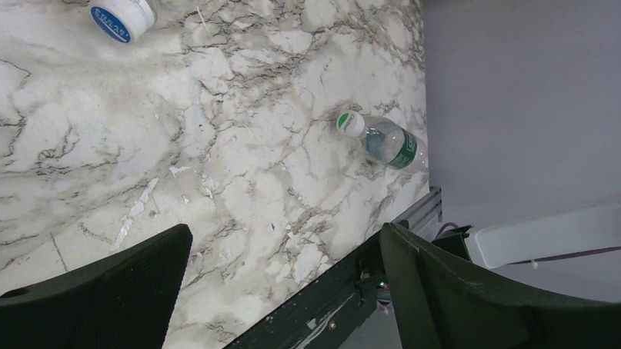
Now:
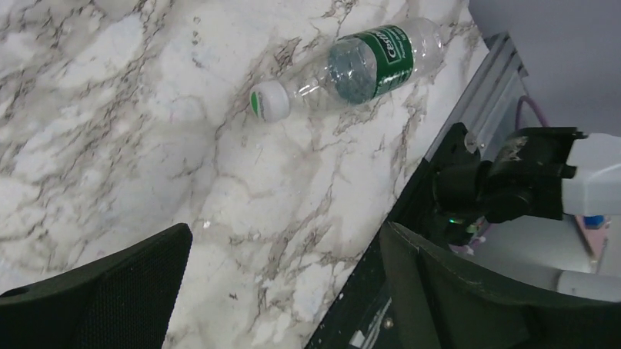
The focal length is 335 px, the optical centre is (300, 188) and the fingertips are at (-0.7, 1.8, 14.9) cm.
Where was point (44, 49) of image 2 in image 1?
[273, 16]
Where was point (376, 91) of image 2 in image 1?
[394, 159]
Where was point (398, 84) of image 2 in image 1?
[399, 167]
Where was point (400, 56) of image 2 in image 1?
[412, 149]
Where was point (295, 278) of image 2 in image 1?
[303, 245]
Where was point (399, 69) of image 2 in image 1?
[408, 156]
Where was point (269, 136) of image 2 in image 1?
[330, 146]
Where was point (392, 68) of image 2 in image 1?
[406, 153]
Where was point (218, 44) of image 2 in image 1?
[332, 78]
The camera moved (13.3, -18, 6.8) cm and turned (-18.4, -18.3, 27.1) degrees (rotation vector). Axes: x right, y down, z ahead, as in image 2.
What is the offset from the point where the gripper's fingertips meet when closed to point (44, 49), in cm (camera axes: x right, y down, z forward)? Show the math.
Match in image 1: (273, 16)
Lens distortion: small
Without the rotation = (273, 16) rotated by (18.4, 18.3, -27.1) degrees = (261, -130)
Disparity in x = 261 − 44 = 217 px
Pixels from centre = 261 − 300 = -39 px
Depth = (focal length × move right − pixels from centre × move ahead) / disparity = (335 × 13.3 − (-39) × 6.8) / 217 = (4455.5 − (-265.2)) / 217 = 4720.7 / 217 = 21.8 cm
Right of the camera ≈ -17.0 cm
Down from the camera ≈ -9.2 cm
From the fingertips = (right, down, depth) − fingertips = (-17.0, -9.2, 21.8) − (-0.7, 1.8, 14.9) = (-16.3, -11.0, 6.9) cm
Is that point where the fingertips would close? no
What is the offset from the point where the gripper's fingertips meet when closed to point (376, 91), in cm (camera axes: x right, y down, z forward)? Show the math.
Match in image 1: (394, 159)
Lens distortion: small
Without the rotation = (394, 159) rotated by (18.4, 18.3, -27.1) degrees = (480, -51)
Disparity in y = -51 − 91 = -142 px
Pixels from centre = -51 − 188 = -239 px
Depth = (focal length × move down − pixels from centre × move ahead) / disparity = (335 × (-18) − (-239) × 6.8) / (-142) = (-6030 − (-1625.2)) / (-142) = -4404.8 / (-142) = 31.0 cm
Right of the camera = (x − centre x) × depth / focal length = (376 − 300) × 31.0 / 335 = 7.0 cm
Down from the camera = (y − centre y) × depth / focal length = (91 − 188) × 31.0 / 335 = -9.0 cm
From the fingertips = (right, down, depth) − fingertips = (7.0, -9.0, 31.0) − (-0.7, 1.8, 14.9) = (7.7, -10.8, 16.1) cm
Is that point where the fingertips would close? no
